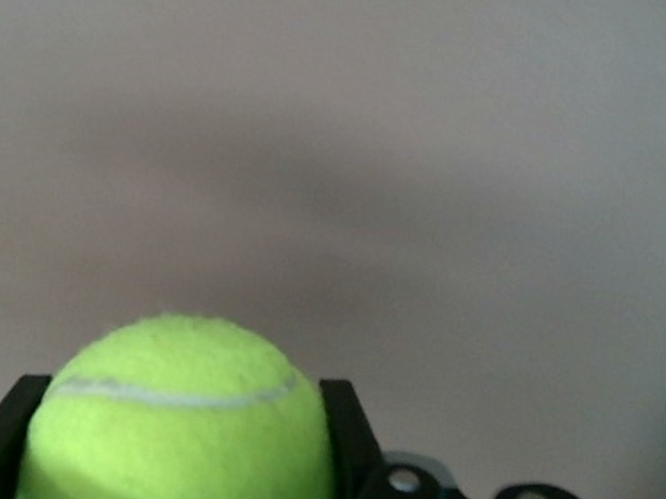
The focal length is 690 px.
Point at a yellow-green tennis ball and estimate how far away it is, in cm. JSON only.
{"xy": [178, 459], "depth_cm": 11.5}
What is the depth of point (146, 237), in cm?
32.3
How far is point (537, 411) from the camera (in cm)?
37.0
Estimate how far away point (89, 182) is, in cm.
31.4
